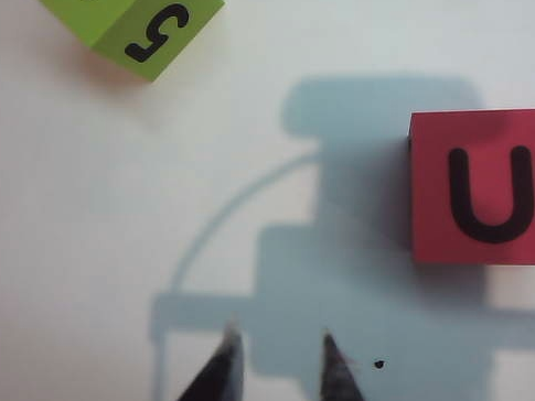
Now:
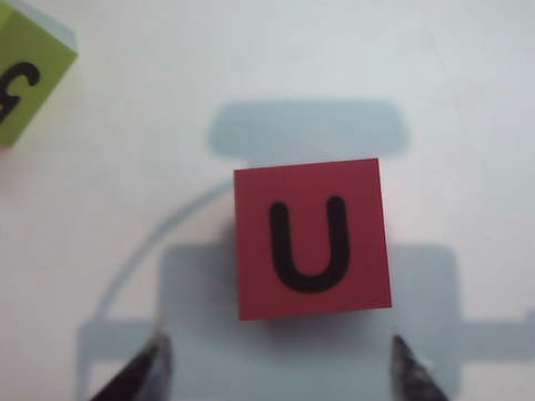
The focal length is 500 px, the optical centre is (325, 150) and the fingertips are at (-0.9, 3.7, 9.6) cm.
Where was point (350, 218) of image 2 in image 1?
out of view
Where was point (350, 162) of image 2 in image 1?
out of view
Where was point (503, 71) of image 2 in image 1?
out of view
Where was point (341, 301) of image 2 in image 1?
[523, 253]
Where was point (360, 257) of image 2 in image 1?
out of view
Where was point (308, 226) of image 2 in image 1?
[489, 175]
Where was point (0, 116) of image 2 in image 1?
[149, 52]
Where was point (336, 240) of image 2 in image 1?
[520, 191]
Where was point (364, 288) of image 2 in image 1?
out of view
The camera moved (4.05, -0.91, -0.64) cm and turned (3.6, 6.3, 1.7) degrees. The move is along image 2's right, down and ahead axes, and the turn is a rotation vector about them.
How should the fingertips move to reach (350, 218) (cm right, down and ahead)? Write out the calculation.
Same point in image 1: out of view, so can't triangulate
Depth by eye ≈ 17.2 cm
Right of the camera = (x - centre x) * depth / focal length = (350 - 325) * 17.2 / 500 = 0.9 cm
Down from the camera = (y - centre y) * depth / focal length = (218 - 150) * 17.2 / 500 = 2.3 cm
From the fingertips = (right, down, depth) - fingertips = (0.9, 2.3, 17.2) - (-0.9, 3.7, 9.6) = (1.8, -1.4, 7.6) cm
If I closed now, would that point be between the fingertips? no
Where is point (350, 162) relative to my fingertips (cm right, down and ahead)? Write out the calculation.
Same point in image 1: out of view, so can't triangulate
Depth by eye ≈ 17.5 cm
Right of the camera = (x - centre x) * depth / focal length = (350 - 325) * 17.5 / 500 = 0.9 cm
Down from the camera = (y - centre y) * depth / focal length = (162 - 150) * 17.5 / 500 = 0.4 cm
From the fingertips = (right, down, depth) - fingertips = (0.9, 0.4, 17.5) - (-0.9, 3.7, 9.6) = (1.8, -3.3, 7.9) cm
If I closed now, would that point be between the fingertips? no
